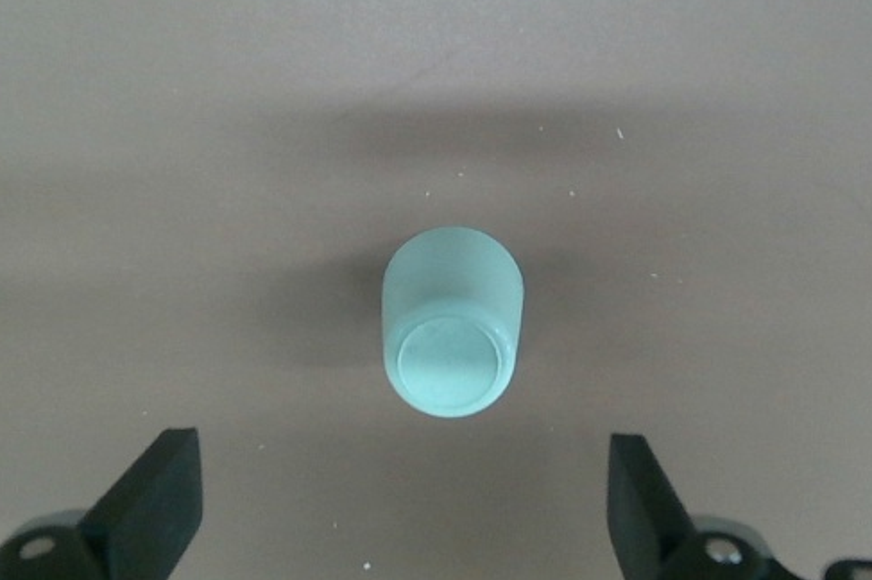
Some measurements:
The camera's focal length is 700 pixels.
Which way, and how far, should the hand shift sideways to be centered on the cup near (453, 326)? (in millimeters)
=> right by 11 millimetres
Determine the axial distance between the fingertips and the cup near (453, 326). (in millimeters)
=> 128 millimetres
